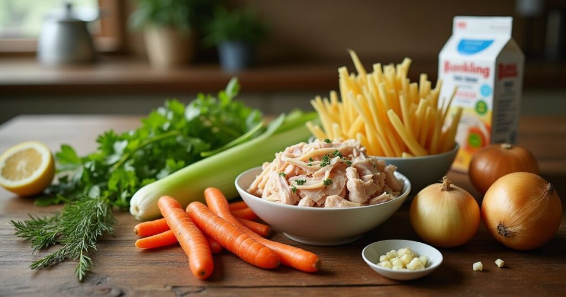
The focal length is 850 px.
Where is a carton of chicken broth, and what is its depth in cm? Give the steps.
Position in the image: (482, 82)
Opposite edges: (466, 170), (482, 17)
Size in the image = √((482 − 466)² + (170 − 17)²) = 154 px
Physical size ≈ 21.0 cm
Depth = focal length × physical size / size in the image = 850 × 21.0 / 154 = 115.9 cm
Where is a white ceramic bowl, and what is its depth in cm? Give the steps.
Position in the image: (319, 218)
Opposite edges: (245, 202), (388, 218)
Size in the image = √((388 − 245)² + (218 − 202)²) = 144 px
Physical size ≈ 15.4 cm
Depth = focal length × physical size / size in the image = 850 × 15.4 / 144 = 90.9 cm
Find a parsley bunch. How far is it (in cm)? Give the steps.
Position in the image: (131, 170)
Opposite edges: (29, 240), (238, 90)
Size in the image = √((238 − 29)² + (240 − 90)²) = 257 px
Physical size ≈ 34.0 cm
Depth = focal length × physical size / size in the image = 850 × 34.0 / 257 = 112.5 cm
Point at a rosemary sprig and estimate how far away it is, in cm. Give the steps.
Position in the image: (69, 232)
Opposite edges: (31, 245), (113, 216)
Size in the image = √((113 − 31)² + (245 − 216)²) = 87 px
Physical size ≈ 9.9 cm
Depth = focal length × physical size / size in the image = 850 × 9.9 / 87 = 96.7 cm
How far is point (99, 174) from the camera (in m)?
1.111
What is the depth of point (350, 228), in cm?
90.4
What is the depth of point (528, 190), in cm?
90.4
